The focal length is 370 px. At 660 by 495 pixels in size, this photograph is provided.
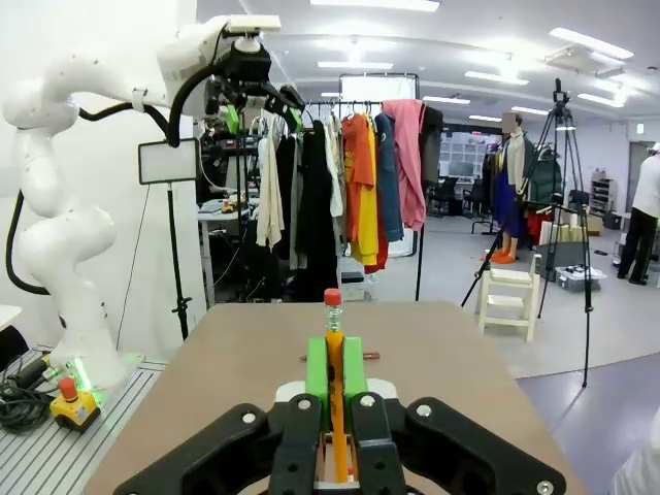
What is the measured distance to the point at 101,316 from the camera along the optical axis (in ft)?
2.34

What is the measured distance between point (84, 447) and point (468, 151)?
5.77 metres

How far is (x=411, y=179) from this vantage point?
6.016 ft

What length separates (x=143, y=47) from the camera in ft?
4.54

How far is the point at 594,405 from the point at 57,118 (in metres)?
2.61

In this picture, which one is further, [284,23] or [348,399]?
[284,23]

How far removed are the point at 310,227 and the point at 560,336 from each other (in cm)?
206.7

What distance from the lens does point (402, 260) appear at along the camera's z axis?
4310mm

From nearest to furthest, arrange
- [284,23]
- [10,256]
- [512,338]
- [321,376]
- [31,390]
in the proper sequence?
1. [321,376]
2. [31,390]
3. [10,256]
4. [512,338]
5. [284,23]

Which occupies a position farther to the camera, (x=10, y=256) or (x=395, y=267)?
(x=395, y=267)

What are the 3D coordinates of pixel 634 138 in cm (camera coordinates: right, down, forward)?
(534.3, -212.2, 478.4)

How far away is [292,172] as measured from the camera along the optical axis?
1817mm

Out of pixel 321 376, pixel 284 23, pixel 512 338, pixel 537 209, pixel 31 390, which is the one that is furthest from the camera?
pixel 537 209

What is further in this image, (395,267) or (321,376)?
(395,267)

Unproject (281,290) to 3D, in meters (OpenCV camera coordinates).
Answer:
(-0.408, 0.253, 3.041)

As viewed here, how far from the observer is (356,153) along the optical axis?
175.7cm

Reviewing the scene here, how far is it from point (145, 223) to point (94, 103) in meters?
0.59

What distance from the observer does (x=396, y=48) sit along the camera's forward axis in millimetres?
4089

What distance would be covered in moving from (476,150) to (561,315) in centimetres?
329.9

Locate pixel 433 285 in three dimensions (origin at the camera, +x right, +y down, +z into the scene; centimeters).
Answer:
(97.4, 24.5, 347.0)

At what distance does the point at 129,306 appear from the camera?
1.60 meters

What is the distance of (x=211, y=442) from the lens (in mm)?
92

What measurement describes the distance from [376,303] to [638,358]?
2.47 meters
